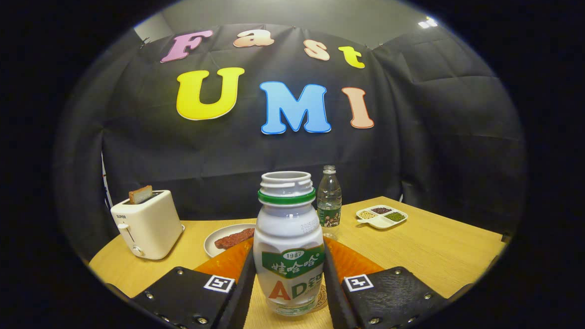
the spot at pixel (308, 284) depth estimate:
9.2 centimeters
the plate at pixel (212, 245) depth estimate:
27.5 centimeters
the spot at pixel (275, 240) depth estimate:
9.4 centimeters
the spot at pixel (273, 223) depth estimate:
9.8 centimeters
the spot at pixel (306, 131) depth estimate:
71.6 centimeters
